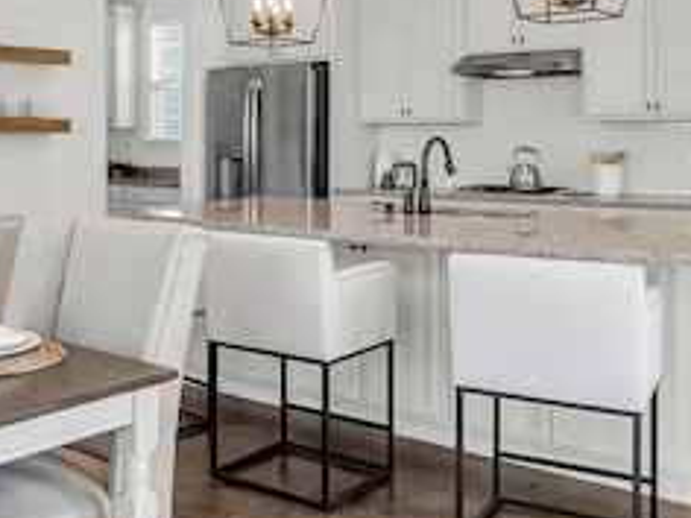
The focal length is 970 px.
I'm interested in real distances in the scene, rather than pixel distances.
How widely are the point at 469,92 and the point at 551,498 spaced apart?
11.6ft

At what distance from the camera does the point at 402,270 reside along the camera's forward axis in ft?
12.2

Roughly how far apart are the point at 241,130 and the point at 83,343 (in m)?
4.29

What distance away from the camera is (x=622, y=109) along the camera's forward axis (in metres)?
5.78

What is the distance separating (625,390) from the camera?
9.08 feet

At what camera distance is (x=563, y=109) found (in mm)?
6260

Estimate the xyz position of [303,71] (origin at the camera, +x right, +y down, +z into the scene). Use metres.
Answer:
(-0.30, -1.25, 6.43)

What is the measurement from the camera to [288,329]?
323cm

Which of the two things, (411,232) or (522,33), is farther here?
(522,33)

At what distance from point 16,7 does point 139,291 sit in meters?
3.46

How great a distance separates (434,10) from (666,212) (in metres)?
1.99

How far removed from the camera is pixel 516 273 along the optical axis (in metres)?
2.82

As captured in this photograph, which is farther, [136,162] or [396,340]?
[136,162]

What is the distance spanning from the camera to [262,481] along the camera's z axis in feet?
11.2

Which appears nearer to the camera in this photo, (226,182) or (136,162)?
(226,182)

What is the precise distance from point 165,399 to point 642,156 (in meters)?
4.52

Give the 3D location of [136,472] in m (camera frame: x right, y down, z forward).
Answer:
(-0.41, 0.42, 1.88)

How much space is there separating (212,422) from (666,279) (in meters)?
1.57

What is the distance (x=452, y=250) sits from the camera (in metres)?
3.31

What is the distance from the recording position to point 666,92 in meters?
5.64

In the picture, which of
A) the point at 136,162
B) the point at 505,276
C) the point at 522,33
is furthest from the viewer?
the point at 136,162

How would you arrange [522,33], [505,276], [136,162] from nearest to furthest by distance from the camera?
[505,276], [522,33], [136,162]

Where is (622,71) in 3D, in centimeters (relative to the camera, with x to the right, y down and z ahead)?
(153, -108, 576)
